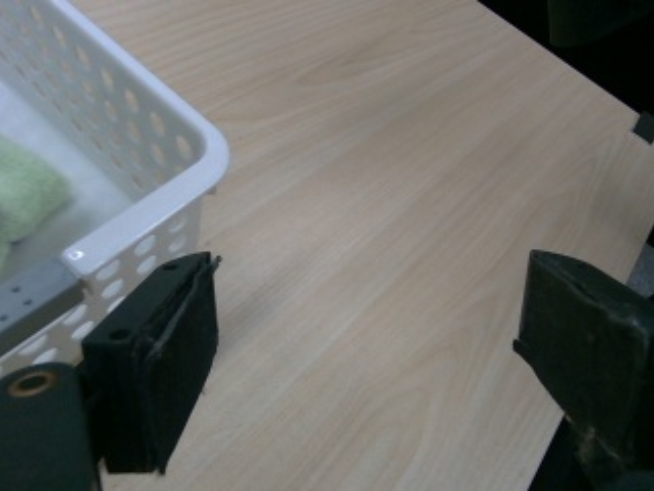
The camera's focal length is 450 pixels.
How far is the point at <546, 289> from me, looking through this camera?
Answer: About 8.4 centimeters
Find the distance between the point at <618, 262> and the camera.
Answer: About 29.8 centimeters
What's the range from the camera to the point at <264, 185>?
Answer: About 25.6 centimeters
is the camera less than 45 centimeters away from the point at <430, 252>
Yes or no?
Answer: Yes
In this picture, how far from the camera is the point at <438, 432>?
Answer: About 20.3 centimeters
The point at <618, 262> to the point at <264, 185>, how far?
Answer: About 24.4 centimeters
